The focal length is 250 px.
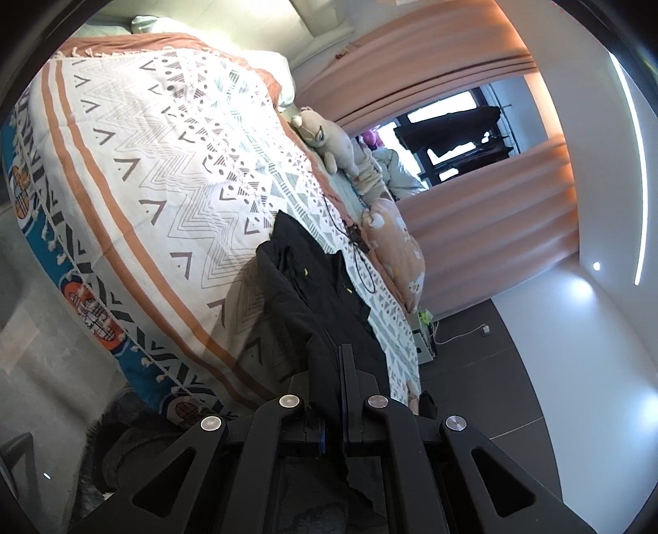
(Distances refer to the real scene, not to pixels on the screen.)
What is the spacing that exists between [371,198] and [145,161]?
1813 millimetres

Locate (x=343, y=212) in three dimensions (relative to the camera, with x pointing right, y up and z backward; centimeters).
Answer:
(6.6, 36.2, -123.3)

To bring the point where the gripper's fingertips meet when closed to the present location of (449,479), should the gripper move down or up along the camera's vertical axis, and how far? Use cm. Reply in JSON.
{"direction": "down", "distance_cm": 2.1}

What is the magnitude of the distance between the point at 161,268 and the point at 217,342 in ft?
0.39

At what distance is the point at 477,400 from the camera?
1.61 m

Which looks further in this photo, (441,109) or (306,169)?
(441,109)

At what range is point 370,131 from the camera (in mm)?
2064

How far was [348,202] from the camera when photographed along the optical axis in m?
1.46

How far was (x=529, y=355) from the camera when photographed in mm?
1582

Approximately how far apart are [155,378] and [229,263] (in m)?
0.23

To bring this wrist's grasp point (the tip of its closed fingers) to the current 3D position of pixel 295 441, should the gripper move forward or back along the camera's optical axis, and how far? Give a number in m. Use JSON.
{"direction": "back", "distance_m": 0.062}

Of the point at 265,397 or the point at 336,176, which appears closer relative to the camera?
the point at 265,397

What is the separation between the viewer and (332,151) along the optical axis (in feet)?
4.39

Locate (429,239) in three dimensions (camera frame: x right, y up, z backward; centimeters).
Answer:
(82.6, 38.3, -197.8)

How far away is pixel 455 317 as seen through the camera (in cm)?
237.9

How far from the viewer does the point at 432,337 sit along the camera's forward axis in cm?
208.9

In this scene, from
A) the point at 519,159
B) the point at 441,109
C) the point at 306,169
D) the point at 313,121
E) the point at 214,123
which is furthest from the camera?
the point at 441,109

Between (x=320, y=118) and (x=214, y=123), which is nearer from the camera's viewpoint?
(x=214, y=123)

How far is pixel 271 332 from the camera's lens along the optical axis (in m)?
0.39

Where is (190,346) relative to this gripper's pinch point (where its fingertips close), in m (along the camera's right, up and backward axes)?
(-0.169, -0.040, -0.137)

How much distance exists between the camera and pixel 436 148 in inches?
73.81

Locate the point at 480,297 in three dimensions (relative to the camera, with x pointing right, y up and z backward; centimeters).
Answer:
(150.4, -12.5, -222.2)

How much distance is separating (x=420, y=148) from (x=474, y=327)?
5.748 ft

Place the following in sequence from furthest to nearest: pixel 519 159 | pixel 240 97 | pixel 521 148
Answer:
pixel 521 148 → pixel 519 159 → pixel 240 97

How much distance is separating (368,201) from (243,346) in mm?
1789

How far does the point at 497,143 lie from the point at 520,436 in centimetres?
271.5

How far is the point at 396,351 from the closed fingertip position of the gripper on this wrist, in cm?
99.0
